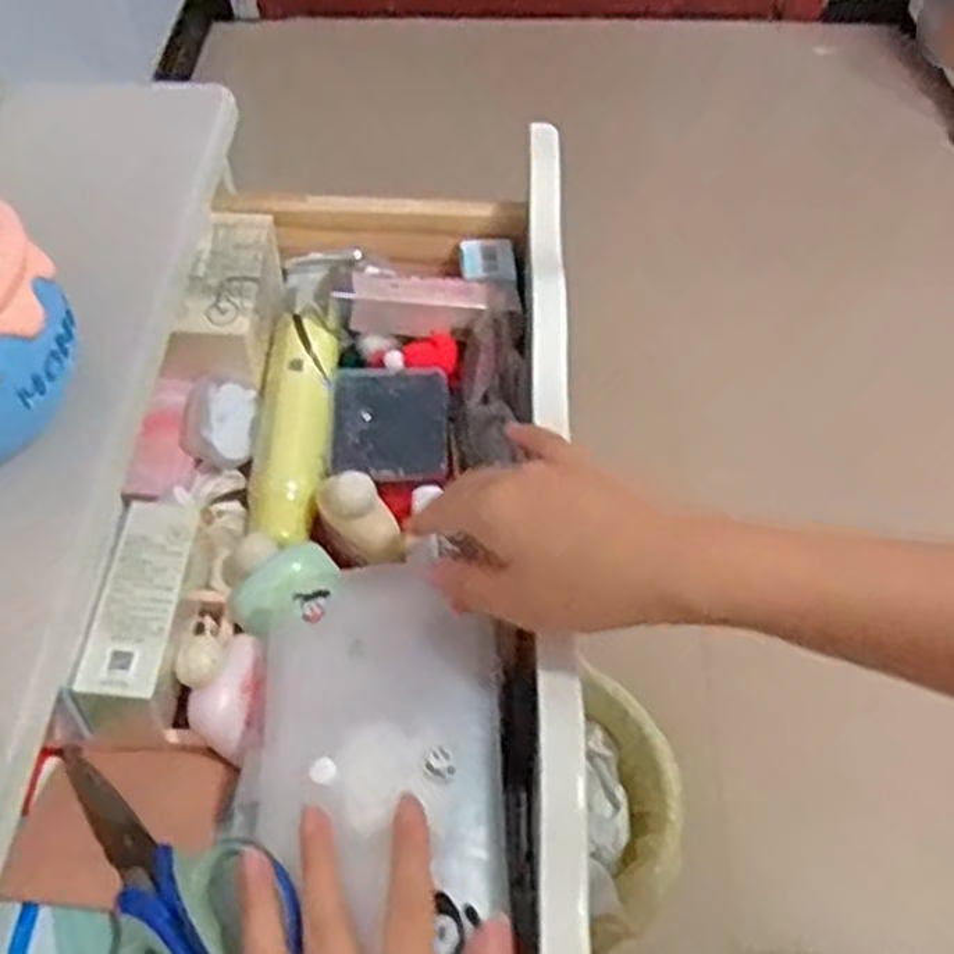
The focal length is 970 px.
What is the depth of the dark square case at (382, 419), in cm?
60.8
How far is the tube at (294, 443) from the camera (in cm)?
59.0
